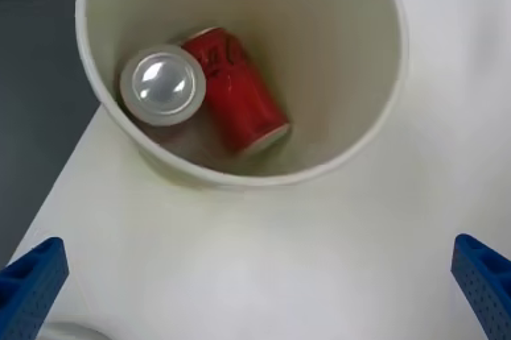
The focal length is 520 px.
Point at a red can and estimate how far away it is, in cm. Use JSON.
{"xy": [239, 103], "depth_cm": 47.2}
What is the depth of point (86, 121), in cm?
124.0
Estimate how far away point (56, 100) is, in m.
1.242
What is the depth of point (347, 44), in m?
0.401
